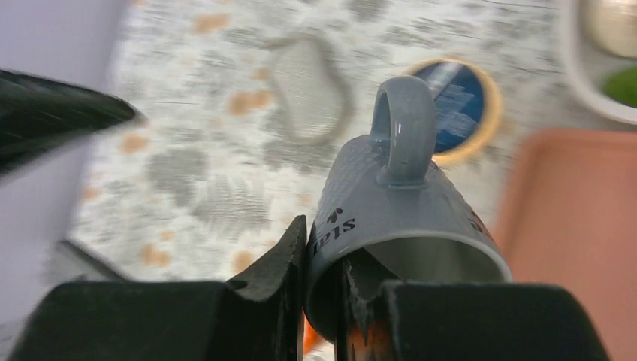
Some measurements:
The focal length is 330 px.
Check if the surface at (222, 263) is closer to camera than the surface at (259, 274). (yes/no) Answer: no
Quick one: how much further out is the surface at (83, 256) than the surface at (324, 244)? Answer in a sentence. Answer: That's about 0.550 metres.
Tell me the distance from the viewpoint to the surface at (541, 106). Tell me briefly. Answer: Approximately 0.307 metres.
